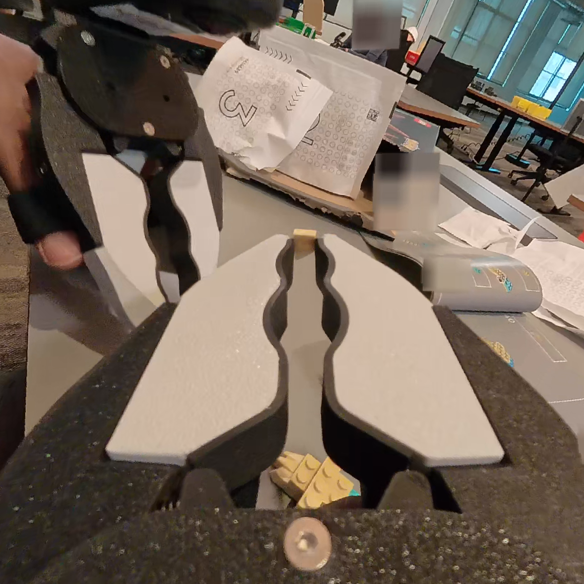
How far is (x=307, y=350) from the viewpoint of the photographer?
0.851 ft

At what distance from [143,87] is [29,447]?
17.8 centimetres

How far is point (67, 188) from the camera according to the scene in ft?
0.535

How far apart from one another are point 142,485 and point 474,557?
4.6 centimetres

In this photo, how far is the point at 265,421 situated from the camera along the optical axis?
7.1 centimetres

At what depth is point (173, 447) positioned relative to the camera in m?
0.067

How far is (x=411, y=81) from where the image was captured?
4.699m

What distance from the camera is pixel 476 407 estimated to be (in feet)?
0.236

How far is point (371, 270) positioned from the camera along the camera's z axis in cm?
10.8

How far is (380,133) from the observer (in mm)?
417

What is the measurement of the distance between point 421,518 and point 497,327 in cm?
32.8

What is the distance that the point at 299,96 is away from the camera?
41.5cm

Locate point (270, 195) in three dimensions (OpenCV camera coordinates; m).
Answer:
(-0.021, -0.105, 0.421)

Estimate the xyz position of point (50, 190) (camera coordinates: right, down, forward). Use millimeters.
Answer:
(-106, -46, 178)

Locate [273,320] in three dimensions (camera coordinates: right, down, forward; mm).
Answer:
(-4, 6, 95)
